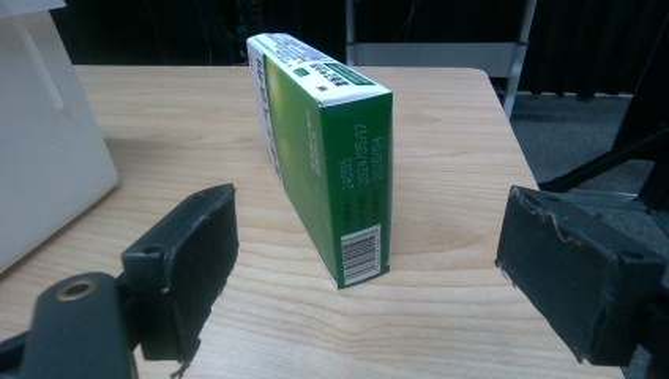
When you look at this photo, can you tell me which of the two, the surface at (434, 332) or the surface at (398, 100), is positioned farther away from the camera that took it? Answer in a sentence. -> Of the surface at (434, 332) and the surface at (398, 100), the one sitting further away is the surface at (398, 100).
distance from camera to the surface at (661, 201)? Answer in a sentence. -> The z-distance from the camera to the surface at (661, 201) is 104.9 centimeters.
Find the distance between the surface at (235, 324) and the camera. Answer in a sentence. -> From the lens, the surface at (235, 324) is about 15.1 centimeters away.
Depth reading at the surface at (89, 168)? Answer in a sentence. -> The surface at (89, 168) has a depth from the camera of 22.3 centimeters.
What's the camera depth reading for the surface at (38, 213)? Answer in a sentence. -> Seen from the camera, the surface at (38, 213) lies at a depth of 19.5 centimeters.
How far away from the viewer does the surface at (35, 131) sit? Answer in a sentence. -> Along the camera's viewing axis, the surface at (35, 131) is 18.8 centimeters out.
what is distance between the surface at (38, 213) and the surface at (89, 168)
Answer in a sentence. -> Taking depth into account, the surface at (38, 213) and the surface at (89, 168) are 4.0 centimeters apart.
